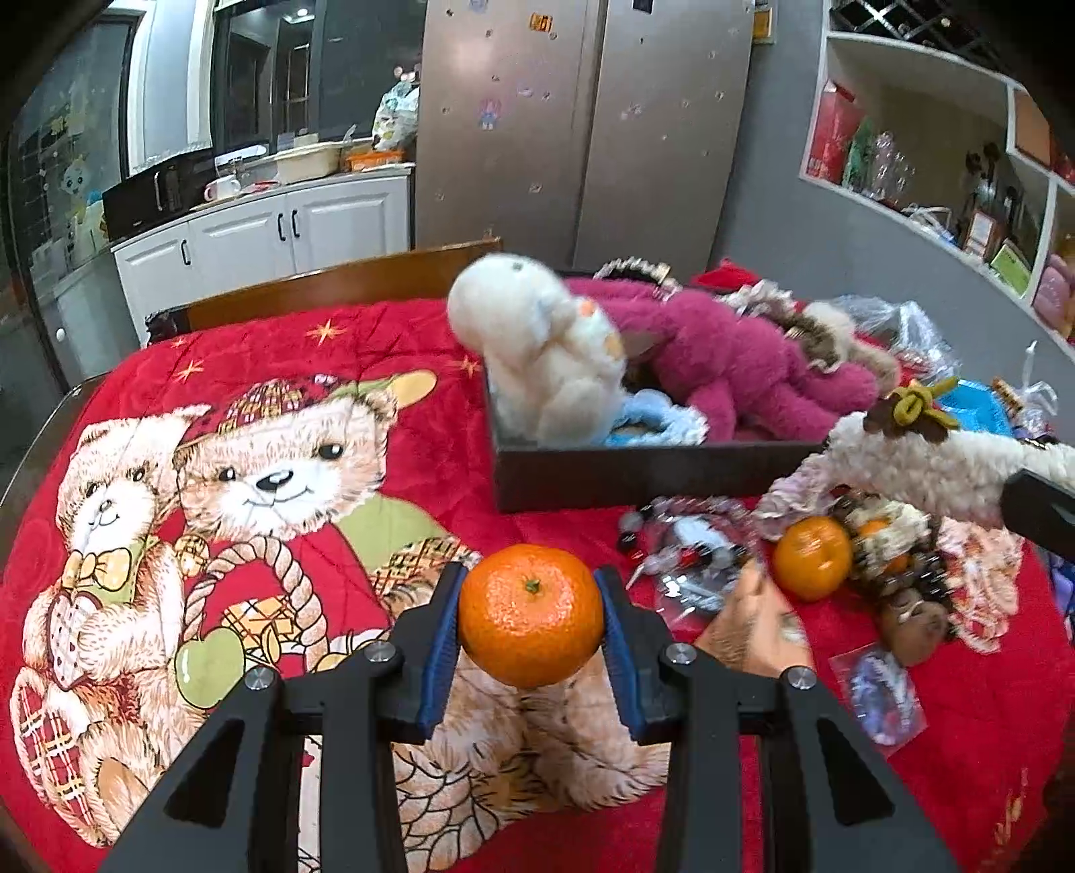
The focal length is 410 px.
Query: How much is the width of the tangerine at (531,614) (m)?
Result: 0.035 m
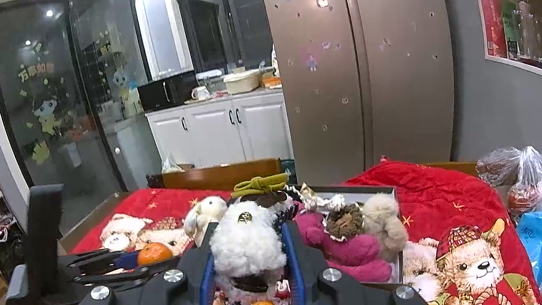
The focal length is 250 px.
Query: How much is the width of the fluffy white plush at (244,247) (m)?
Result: 0.028 m
